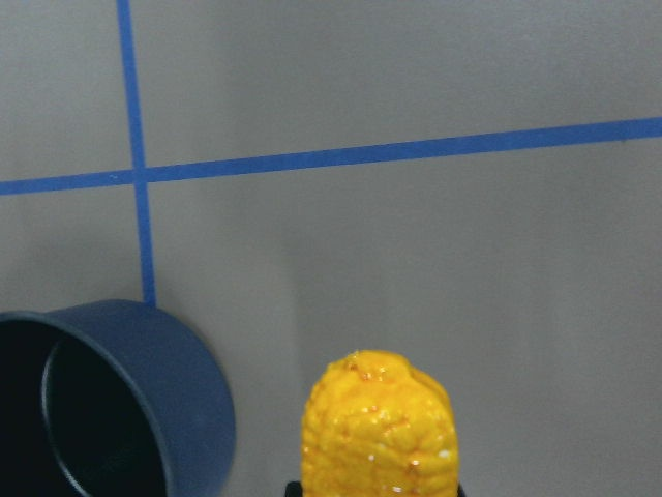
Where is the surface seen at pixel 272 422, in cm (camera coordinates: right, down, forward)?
(-3.9, 11.6, 31.3)

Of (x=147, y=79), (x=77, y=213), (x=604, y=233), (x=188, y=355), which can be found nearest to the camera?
(x=604, y=233)

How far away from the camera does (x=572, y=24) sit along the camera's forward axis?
0.834 feet

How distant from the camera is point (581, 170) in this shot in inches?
10.14

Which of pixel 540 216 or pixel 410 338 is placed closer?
pixel 540 216

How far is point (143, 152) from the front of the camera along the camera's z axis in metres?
0.326

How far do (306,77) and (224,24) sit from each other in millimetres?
66

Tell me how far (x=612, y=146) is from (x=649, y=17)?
0.222 feet

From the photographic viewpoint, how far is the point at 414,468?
0.121 m

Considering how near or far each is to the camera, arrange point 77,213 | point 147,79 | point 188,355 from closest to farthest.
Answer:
1. point 188,355
2. point 147,79
3. point 77,213

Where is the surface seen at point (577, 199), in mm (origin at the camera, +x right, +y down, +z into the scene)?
(134, -26, 259)

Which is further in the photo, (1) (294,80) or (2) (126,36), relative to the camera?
(2) (126,36)

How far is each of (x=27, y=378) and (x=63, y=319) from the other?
0.134 meters

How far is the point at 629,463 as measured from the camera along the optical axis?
0.261 m

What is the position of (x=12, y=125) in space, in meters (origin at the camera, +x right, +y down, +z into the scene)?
(-0.236, -0.090, 0.353)

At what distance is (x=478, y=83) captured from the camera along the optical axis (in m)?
0.268

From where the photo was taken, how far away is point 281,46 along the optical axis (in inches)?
11.67

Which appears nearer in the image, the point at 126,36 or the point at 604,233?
the point at 604,233

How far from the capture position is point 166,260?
0.327 meters

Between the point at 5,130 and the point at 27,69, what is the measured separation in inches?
1.90

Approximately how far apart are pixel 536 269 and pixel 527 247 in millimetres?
13

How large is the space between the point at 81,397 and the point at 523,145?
34.5cm

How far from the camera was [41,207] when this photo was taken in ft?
1.150
